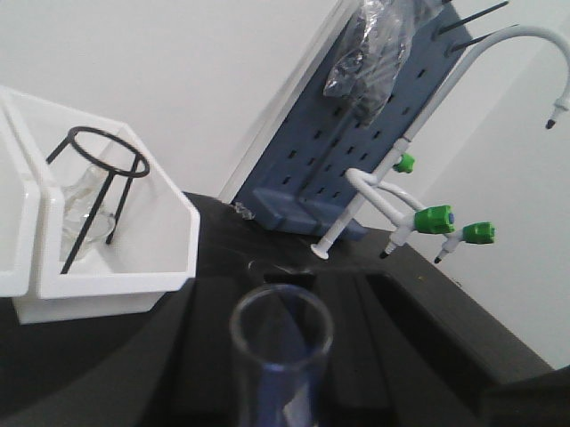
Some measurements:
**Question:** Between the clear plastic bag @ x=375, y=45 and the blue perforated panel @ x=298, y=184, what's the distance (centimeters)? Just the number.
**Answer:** 32.5

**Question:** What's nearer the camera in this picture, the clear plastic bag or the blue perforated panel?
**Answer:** clear plastic bag

